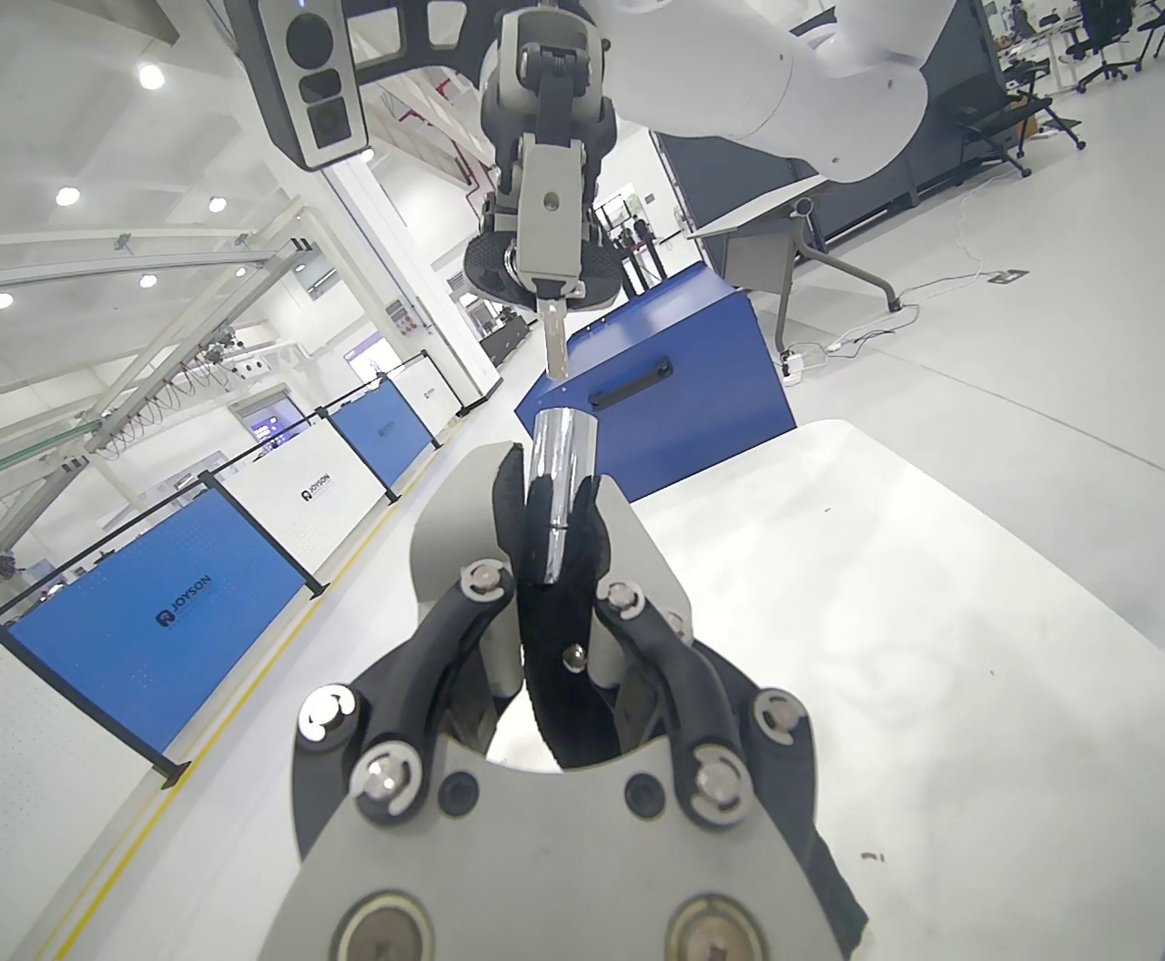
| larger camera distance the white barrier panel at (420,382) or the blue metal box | The white barrier panel |
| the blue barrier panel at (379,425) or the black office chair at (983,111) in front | The black office chair |
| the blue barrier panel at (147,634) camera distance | 241.1 centimetres |
